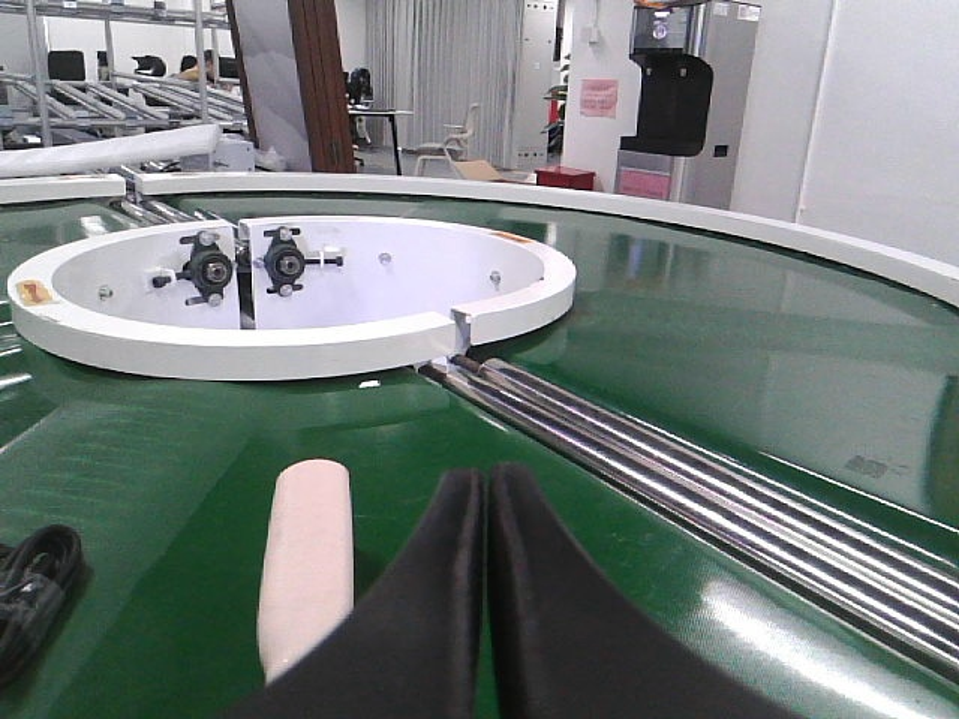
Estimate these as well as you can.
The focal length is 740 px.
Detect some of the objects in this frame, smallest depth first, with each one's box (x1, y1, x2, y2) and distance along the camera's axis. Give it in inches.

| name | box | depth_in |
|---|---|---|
| white rolled tube | [258, 460, 354, 683] | 12.4 |
| black cable bundle | [0, 524, 82, 686] | 14.4 |
| metal rod | [429, 361, 959, 680] | 17.2 |
| black metal clamp | [151, 231, 234, 307] | 41.1 |
| black metal clamp | [262, 226, 343, 297] | 44.2 |
| white rolled tube | [0, 124, 222, 178] | 74.6 |

